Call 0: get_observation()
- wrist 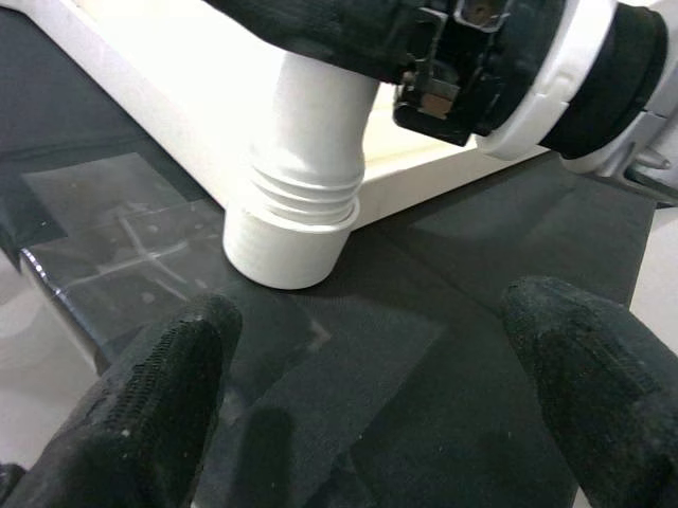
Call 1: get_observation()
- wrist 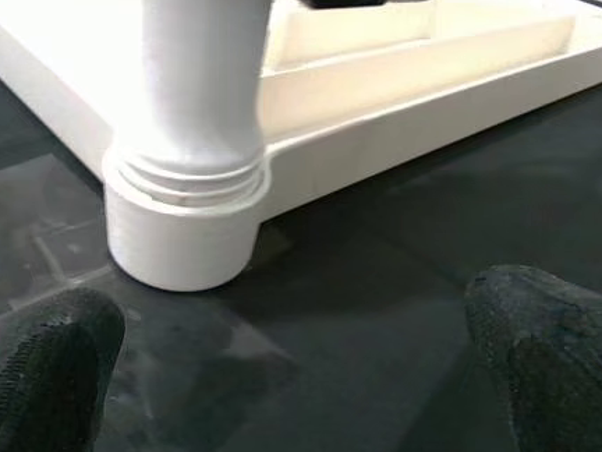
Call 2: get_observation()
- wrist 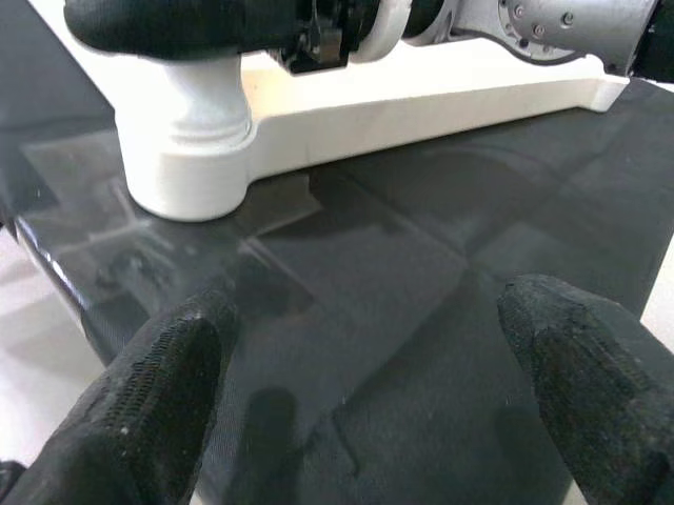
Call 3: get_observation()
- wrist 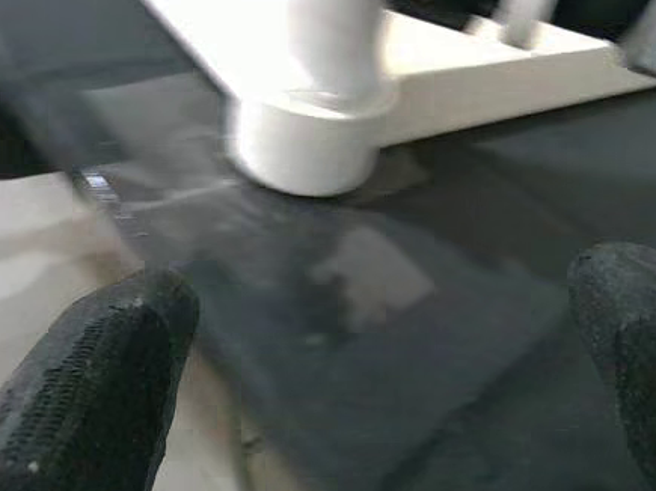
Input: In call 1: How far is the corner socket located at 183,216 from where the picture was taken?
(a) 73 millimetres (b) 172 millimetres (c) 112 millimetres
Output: (b)
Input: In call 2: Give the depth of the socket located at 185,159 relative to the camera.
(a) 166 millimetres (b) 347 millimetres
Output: (a)
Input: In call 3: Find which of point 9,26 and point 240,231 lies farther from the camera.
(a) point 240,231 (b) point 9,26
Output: (b)
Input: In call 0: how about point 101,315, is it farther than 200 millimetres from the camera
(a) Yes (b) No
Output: (b)
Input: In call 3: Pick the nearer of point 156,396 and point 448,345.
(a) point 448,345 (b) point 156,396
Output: (b)
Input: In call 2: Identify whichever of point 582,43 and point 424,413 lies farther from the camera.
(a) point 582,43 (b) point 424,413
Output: (a)
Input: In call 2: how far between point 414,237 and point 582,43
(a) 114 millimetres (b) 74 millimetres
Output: (a)
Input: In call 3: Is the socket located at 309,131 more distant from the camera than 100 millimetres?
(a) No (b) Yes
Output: (b)
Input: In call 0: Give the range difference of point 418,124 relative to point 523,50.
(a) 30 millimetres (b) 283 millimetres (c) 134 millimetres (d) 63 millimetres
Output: (a)
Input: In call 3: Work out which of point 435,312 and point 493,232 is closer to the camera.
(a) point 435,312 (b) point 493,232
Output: (a)
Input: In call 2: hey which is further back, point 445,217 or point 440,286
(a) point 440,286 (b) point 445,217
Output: (b)
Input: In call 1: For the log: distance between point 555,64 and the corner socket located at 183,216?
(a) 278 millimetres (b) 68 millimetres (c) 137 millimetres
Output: (a)
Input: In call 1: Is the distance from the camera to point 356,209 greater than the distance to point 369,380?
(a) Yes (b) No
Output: (a)
